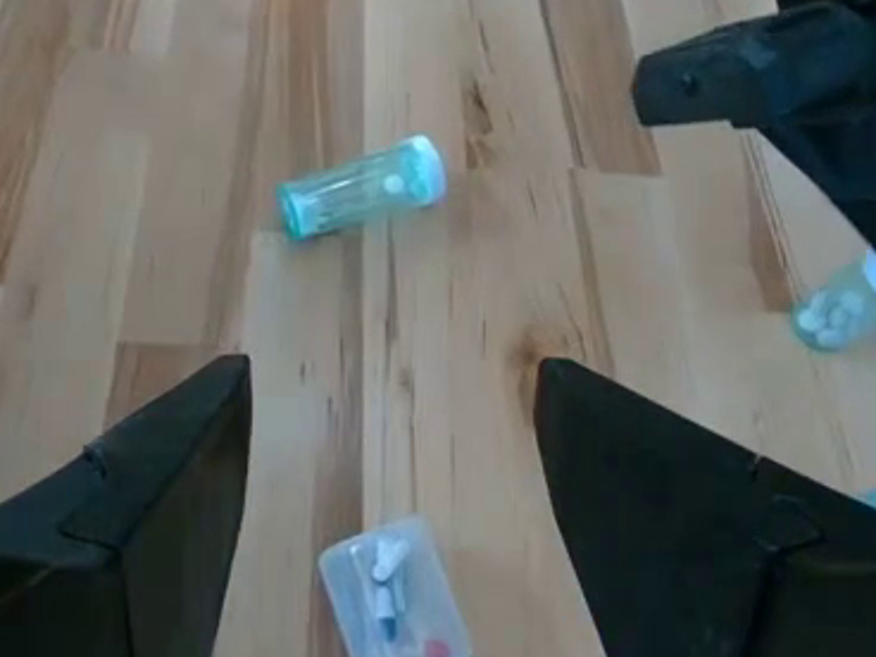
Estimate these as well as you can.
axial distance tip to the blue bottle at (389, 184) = 19.9 cm
